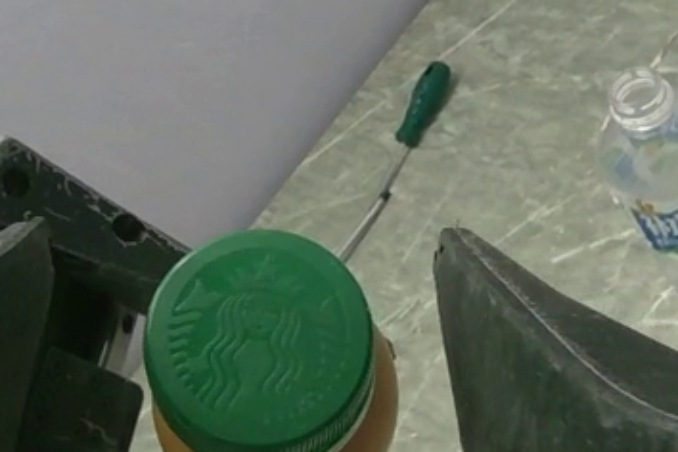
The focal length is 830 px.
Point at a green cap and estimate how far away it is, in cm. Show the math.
Position in the image: (259, 332)
Endpoints: (144, 353), (372, 353)
Apparent span = 372 - 144 = 228 px
Physical span ≈ 3.7 cm
Depth = focal length · physical span / apparent span = 830 · 3.7 / 228 = 13.5 cm
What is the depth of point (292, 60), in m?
0.858
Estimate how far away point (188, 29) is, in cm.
79.0
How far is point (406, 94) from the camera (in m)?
0.826
